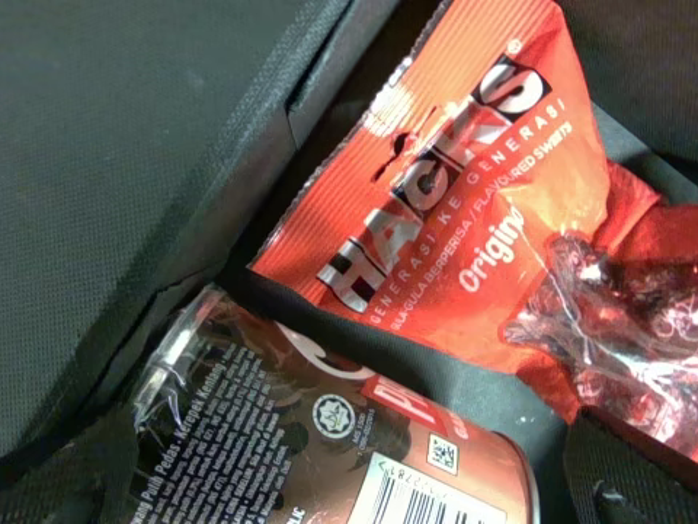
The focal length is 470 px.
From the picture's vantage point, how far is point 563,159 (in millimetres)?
130

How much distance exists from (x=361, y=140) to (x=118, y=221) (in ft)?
0.22

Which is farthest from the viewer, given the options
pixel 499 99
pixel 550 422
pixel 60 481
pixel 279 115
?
pixel 550 422

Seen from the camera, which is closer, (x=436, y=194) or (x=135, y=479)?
(x=135, y=479)

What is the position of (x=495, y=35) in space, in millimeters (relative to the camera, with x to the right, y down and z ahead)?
(41, -63, 131)

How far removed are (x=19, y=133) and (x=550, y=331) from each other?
13.6 cm

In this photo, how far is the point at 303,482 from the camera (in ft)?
0.33

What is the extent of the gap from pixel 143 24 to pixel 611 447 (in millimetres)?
111

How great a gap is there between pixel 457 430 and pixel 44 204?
0.349 ft

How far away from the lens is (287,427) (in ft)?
0.34

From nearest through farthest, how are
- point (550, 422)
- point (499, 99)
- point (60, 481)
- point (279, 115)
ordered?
point (60, 481) → point (279, 115) → point (499, 99) → point (550, 422)

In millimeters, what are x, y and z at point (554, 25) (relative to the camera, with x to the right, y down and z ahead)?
(57, -66, 131)

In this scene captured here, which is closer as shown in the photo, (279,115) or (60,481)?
(60,481)

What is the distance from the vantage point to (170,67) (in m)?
0.09

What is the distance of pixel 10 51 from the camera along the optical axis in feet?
0.29

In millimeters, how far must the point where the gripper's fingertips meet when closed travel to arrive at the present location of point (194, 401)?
32

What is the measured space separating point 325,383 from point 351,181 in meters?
0.06

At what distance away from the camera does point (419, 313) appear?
0.14 m

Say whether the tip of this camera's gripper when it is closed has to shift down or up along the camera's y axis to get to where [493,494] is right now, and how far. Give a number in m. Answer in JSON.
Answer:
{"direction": "down", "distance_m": 0.022}

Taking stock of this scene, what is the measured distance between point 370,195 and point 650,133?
0.328 feet

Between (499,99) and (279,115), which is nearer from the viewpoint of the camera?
(279,115)

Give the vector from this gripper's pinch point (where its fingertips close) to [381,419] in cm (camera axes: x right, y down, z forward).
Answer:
(0.9, 0.4, 1.6)

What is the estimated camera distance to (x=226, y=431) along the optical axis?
0.10 m

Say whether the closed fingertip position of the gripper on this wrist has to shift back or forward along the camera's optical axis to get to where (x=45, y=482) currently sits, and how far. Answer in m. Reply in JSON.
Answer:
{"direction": "back", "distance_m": 0.025}

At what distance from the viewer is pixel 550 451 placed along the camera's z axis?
7.35 inches

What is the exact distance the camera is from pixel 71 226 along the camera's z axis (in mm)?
88

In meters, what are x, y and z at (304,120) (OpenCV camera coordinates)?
(-0.011, -0.035, 0.116)
